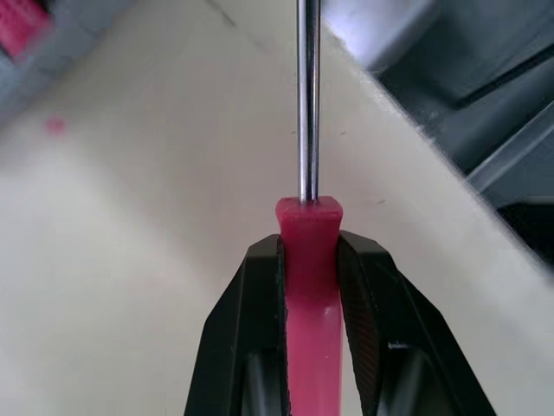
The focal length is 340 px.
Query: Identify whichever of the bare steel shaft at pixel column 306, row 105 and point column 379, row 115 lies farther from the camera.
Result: Point column 379, row 115
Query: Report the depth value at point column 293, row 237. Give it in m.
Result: Approximately 0.090 m
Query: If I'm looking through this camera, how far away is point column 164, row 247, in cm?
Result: Approximately 14.8 cm
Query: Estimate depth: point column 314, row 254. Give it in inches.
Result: Approximately 3.6 in
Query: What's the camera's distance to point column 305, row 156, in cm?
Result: Approximately 9.6 cm
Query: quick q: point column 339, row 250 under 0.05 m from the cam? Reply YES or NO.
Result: NO
